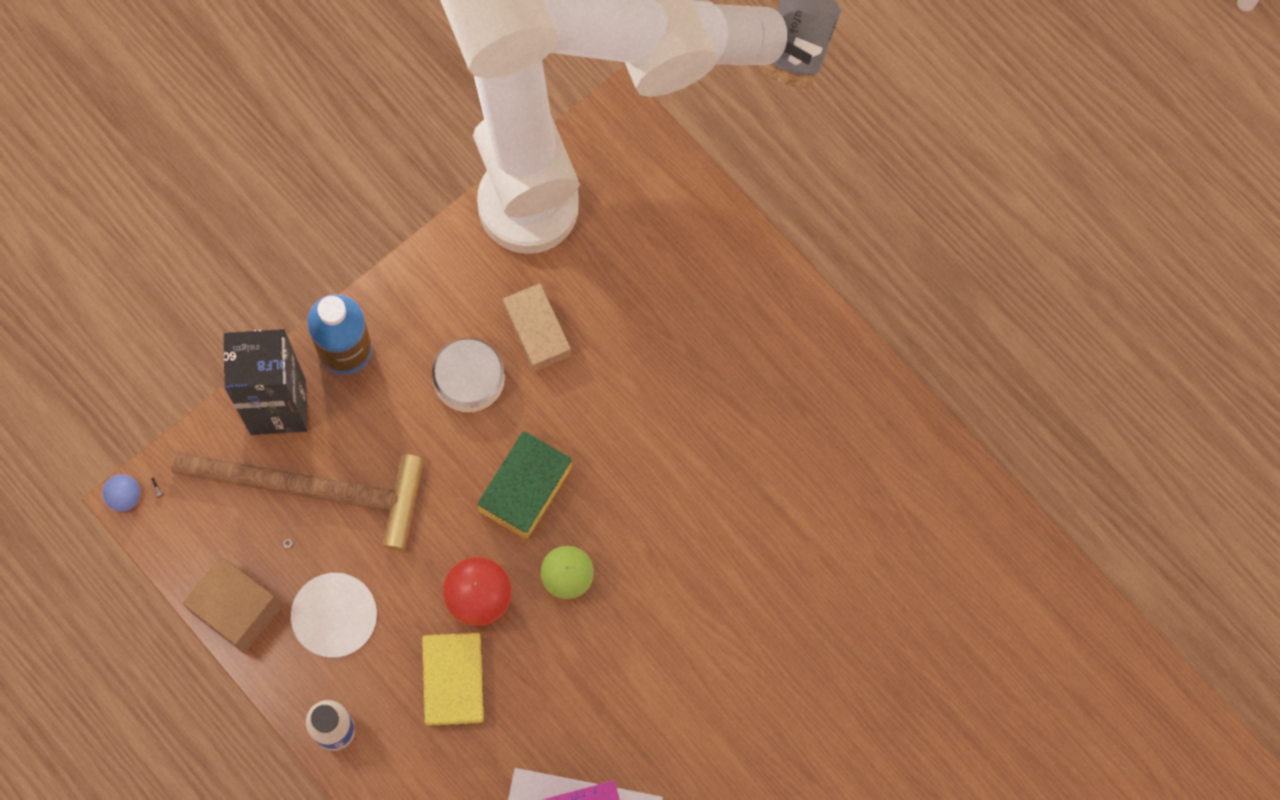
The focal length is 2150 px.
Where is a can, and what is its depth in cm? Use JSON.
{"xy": [468, 374], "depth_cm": 253.4}
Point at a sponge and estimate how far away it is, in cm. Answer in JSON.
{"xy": [453, 679], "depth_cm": 244.7}
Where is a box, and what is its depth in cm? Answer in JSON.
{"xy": [232, 604], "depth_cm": 241.5}
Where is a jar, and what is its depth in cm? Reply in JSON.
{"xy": [809, 29], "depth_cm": 241.3}
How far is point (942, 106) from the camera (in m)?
3.376
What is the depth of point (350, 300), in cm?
247.2
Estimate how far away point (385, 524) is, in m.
2.518
